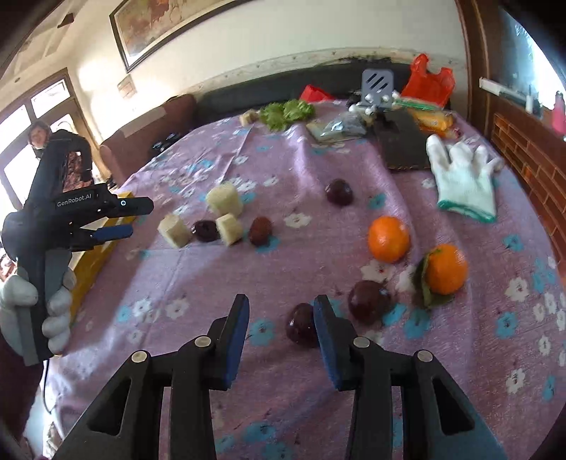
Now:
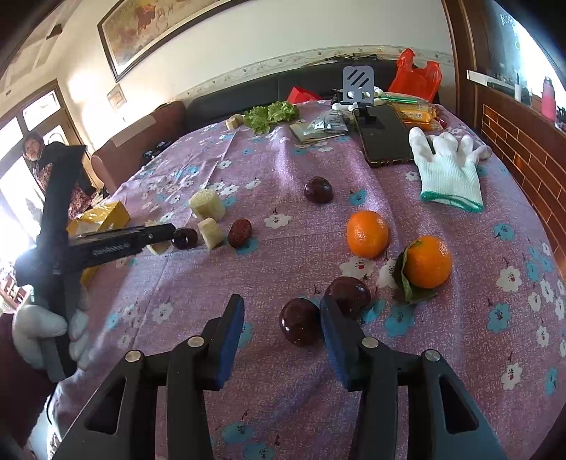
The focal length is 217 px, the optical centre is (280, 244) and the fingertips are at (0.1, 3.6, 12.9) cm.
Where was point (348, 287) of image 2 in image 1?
[370, 290]
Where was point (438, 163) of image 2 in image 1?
[455, 172]
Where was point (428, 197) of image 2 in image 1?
[445, 205]
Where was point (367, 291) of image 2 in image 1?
[387, 295]
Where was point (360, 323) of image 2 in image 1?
[380, 325]
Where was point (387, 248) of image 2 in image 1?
[407, 254]
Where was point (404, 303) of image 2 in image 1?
[422, 308]
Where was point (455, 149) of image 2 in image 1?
[470, 159]
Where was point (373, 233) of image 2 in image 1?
[396, 238]
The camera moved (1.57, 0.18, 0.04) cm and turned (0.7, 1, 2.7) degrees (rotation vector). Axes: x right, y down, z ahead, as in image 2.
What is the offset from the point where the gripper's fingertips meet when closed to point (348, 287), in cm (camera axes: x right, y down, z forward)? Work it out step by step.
In image 1: (370, 290)
Lens distortion: too large to triangulate
Estimated depth ≈ 12.9 cm
Right of the camera ≈ 4.3 cm
Down from the camera ≈ 2.7 cm
From the fingertips = (right, down, depth) - fingertips = (4.3, 2.7, 12.9) - (0.1, 3.6, 12.9) = (4.2, -0.9, 0.0) cm
Between the fingers? maybe
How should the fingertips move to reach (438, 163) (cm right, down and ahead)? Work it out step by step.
In image 1: (455, 172)
Lens distortion: too large to triangulate
Estimated depth ≈ 17.0 cm
Right of the camera ≈ 16.5 cm
Down from the camera ≈ -8.4 cm
From the fingertips = (right, down, depth) - fingertips = (16.5, -8.4, 17.0) - (0.1, 3.6, 12.9) = (16.4, -12.0, 4.1) cm
Between the fingers? no
